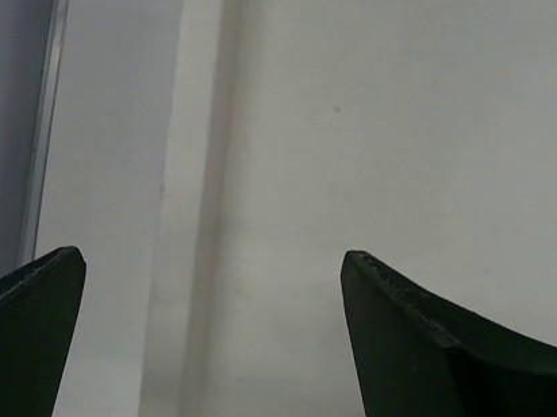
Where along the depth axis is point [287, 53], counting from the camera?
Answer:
around 21.1 centimeters
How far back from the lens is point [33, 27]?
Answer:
around 46.1 centimeters
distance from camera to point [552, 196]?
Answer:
around 20.9 centimeters
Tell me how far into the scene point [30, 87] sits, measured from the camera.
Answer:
around 46.9 centimeters
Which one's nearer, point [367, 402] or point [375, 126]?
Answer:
point [367, 402]
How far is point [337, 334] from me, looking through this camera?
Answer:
around 21.4 centimeters
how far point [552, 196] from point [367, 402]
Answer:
around 12.9 centimeters
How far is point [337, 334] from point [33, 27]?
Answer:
around 41.1 centimeters
